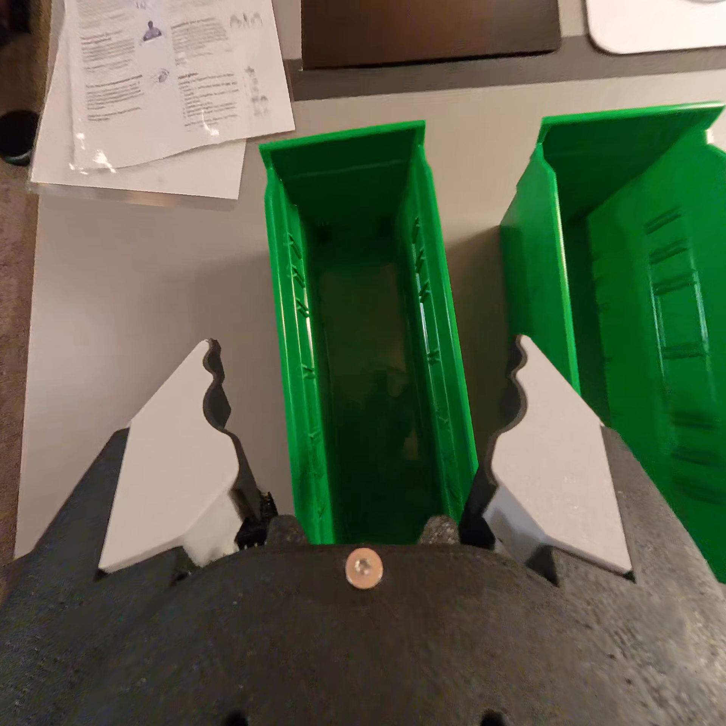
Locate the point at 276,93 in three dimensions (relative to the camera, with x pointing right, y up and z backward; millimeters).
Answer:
(-86, 269, -304)

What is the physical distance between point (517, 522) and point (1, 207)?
210.5 centimetres

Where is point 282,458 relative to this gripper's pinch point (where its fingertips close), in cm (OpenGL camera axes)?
(-7.3, -10.2, -12.2)

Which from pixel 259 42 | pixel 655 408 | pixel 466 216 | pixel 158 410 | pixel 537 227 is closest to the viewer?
pixel 158 410

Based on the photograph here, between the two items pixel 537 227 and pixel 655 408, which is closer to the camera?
pixel 537 227

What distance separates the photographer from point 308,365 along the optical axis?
0.22 m

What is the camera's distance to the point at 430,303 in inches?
8.00

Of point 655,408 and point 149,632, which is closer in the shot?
point 149,632

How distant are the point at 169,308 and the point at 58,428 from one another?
15.3cm

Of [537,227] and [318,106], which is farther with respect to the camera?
[318,106]

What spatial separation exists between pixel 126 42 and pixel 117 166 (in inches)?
5.40

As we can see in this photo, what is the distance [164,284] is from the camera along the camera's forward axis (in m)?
0.29

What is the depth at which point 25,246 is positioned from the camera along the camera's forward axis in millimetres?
1268

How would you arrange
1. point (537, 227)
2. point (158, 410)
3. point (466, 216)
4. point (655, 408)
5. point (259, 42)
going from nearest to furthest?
1. point (158, 410)
2. point (537, 227)
3. point (655, 408)
4. point (466, 216)
5. point (259, 42)

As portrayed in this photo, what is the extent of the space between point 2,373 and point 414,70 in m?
1.82

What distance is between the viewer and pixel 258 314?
28.7 cm

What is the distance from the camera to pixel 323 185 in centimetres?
22.3

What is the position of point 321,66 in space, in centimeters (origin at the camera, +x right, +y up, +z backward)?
(-4.1, 29.8, -30.6)

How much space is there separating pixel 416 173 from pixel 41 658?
0.25m

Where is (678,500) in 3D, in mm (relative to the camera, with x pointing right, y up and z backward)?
(218, -95, -210)

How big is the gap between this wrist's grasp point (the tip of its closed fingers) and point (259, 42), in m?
0.36

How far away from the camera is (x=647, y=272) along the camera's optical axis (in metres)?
0.23

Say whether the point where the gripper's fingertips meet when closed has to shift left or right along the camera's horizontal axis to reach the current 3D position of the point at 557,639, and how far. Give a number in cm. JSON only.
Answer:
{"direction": "right", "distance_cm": 2.7}

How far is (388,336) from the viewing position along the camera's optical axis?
27.8 centimetres

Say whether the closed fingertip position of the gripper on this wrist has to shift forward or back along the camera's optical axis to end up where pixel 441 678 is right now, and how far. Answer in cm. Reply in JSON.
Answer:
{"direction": "back", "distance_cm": 11.3}

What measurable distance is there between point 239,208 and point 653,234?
34.3cm

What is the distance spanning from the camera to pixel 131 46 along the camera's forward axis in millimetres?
316
